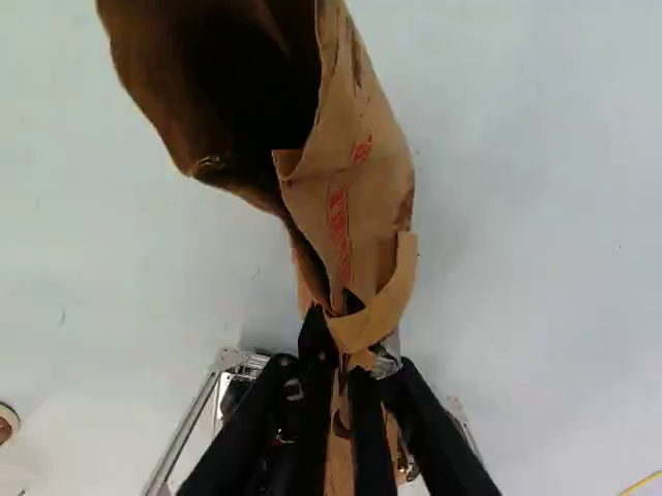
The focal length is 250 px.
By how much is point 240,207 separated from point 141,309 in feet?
1.151

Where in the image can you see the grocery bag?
(361, 195)

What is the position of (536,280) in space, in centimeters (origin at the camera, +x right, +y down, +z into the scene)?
(39.8, 4.3, 49.2)

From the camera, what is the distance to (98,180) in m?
0.418

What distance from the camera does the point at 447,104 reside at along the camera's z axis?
36.4cm

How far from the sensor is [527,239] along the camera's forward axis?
45.5 cm

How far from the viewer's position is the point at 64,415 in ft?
2.439

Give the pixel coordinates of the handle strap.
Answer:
(391, 303)

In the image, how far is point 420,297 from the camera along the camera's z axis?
20.28 inches

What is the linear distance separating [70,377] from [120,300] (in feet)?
1.239

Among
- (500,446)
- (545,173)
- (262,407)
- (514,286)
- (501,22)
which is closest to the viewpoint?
(262,407)

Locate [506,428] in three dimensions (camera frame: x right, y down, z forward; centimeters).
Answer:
(48.9, 49.7, 70.9)

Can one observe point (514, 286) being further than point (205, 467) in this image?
Yes

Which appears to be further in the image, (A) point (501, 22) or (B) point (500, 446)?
(B) point (500, 446)

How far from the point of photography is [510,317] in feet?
1.752

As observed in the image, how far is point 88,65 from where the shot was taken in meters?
0.344

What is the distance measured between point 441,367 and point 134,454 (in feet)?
3.535

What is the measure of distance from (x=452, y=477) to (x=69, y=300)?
787mm

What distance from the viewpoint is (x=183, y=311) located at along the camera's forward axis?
1.781ft
